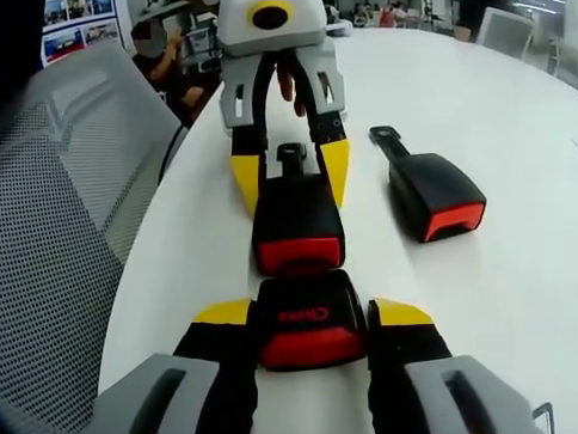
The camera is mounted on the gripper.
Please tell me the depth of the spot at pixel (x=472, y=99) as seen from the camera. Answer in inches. Approximately 11.8in.
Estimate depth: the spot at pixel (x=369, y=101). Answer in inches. Depth: 12.7in.
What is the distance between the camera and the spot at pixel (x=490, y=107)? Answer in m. It's roughly 0.276m from the lens.
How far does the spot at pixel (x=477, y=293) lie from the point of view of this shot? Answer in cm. Maybe 11.2cm.
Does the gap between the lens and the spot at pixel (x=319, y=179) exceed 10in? no
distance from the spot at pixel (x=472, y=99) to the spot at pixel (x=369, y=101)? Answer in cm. 18.7cm or so.
